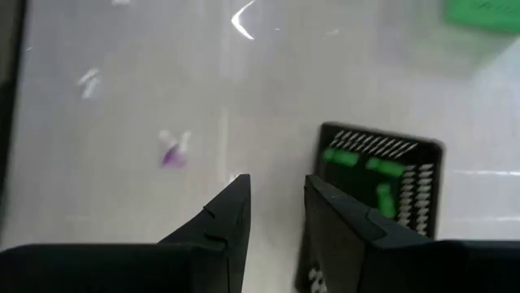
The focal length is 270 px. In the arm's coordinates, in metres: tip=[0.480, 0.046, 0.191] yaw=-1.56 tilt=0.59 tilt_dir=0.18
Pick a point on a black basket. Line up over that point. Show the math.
Black basket: at (378, 187)
Where the gripper would land: (286, 198)
Error right in the image ≈ 0.095 m
Error up in the image ≈ 0.012 m
Image right, in the arm's axes = (cos(yaw), sin(yaw)) = (cos(-1.56), sin(-1.56)) = (0.011, -1.000)
Image up, in the arm's axes = (-sin(yaw), cos(yaw)) = (1.000, 0.011)
Move = error right × image right + error up × image up = 0.095 × (0.011, -1.000) + 0.012 × (1.000, 0.011) = (0.013, -0.095) m
New position = tip + move = (0.480, 0.046) + (0.013, -0.095) = (0.493, -0.049) m
Distance to move = √(0.013² + (-0.095)²) = 0.096 m
Already lined up (within 0.02 m)? 0.096 ≥ 0.02, so no
